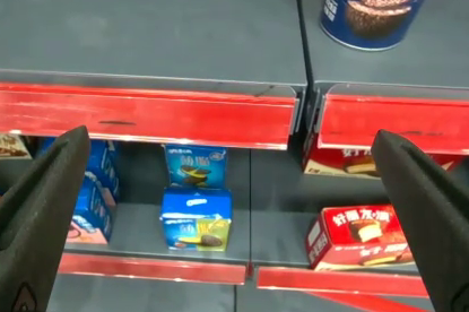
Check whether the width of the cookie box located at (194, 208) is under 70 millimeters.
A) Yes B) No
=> B) No
